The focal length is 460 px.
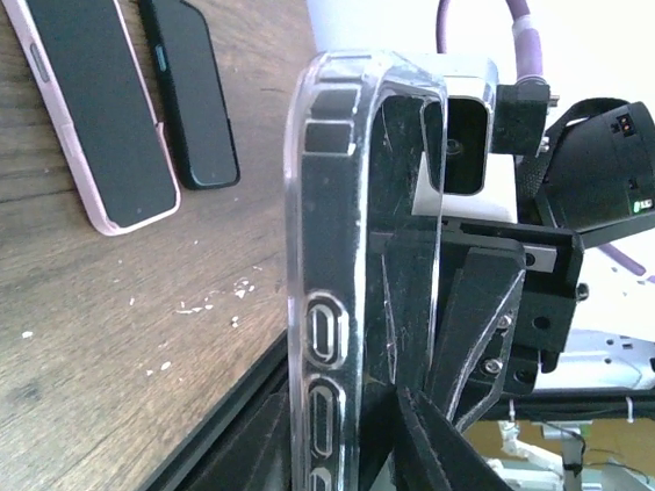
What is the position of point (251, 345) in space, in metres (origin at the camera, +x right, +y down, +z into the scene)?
(-0.069, 0.090, 0.413)

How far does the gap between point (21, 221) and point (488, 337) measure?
22.5cm

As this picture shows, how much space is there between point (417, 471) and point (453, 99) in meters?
0.104

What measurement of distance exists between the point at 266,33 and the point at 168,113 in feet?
0.839

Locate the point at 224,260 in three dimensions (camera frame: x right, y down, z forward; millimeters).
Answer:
(-87, 13, 392)

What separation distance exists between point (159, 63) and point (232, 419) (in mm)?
281

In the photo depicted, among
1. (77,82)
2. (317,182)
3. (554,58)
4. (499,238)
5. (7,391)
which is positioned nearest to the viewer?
(317,182)

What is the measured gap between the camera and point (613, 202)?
0.216 m

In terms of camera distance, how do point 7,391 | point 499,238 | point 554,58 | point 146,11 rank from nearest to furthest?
point 499,238 < point 7,391 < point 146,11 < point 554,58

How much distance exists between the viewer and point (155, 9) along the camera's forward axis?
0.332 meters

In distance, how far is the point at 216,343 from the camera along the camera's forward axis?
1.196 ft

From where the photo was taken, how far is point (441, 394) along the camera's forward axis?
12.9cm

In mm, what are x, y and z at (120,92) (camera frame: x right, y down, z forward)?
(-130, -96, 289)

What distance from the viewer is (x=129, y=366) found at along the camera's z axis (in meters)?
0.279

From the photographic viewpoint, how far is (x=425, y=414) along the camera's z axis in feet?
0.253

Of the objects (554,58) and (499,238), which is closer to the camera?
(499,238)

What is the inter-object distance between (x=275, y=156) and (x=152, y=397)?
1.001ft

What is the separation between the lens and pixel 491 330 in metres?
0.146

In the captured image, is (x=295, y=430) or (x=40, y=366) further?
(x=40, y=366)

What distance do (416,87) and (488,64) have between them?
0.192 ft

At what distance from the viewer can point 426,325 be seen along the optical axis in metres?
0.127

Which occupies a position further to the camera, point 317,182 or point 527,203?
point 527,203

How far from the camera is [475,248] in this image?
0.529 feet
